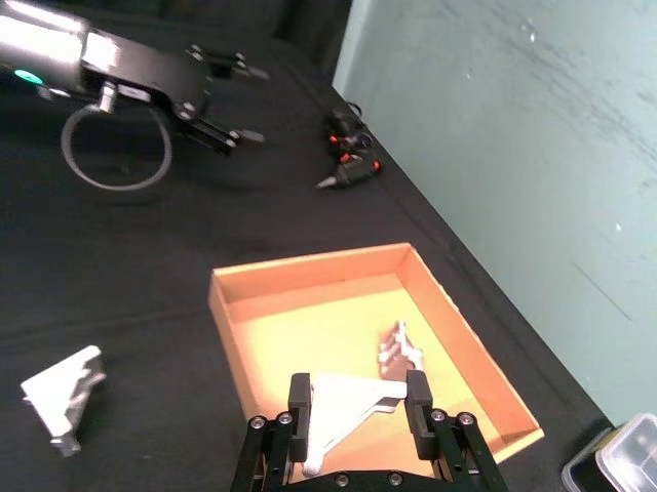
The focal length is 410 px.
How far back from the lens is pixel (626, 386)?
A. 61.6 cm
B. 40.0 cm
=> A. 61.6 cm
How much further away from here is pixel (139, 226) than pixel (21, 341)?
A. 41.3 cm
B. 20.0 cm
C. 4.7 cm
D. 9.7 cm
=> D. 9.7 cm
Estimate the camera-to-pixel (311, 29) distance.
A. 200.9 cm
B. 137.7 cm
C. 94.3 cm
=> C. 94.3 cm
